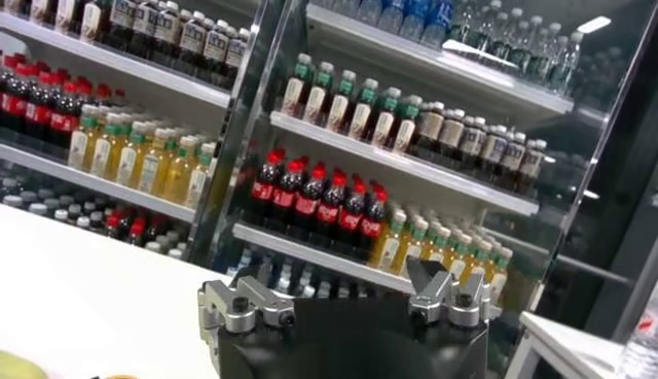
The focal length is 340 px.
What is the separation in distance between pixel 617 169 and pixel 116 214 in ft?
7.819

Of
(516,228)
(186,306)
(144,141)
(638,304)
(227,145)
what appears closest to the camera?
(186,306)

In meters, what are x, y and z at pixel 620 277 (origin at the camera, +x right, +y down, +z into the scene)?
(1.535, 0.447, 1.802)

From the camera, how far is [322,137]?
1040 millimetres

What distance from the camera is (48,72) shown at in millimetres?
1092

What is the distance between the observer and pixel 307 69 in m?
1.041

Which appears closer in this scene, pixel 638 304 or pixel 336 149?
pixel 336 149

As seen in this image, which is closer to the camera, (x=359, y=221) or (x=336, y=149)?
(x=359, y=221)

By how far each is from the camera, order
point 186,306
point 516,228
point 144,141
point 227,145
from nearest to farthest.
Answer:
point 186,306 < point 227,145 < point 144,141 < point 516,228

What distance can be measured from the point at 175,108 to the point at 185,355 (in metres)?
1.163

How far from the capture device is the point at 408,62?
1.132m

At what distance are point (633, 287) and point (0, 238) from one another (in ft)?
7.895

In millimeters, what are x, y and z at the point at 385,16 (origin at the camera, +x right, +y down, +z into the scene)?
(161, -542, 1043)

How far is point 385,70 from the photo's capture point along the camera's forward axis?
1.287 meters

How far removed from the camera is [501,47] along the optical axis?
1065 mm

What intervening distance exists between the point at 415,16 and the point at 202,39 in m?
0.653

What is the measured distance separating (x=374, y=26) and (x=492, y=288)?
3.000 ft

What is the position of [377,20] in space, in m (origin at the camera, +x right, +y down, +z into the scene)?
(0.140, -0.537, 1.053)

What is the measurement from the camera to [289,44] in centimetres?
96.5

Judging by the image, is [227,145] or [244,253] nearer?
[227,145]

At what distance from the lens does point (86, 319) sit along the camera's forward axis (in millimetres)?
346

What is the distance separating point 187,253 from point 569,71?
4.236ft

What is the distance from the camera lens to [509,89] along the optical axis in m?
1.067
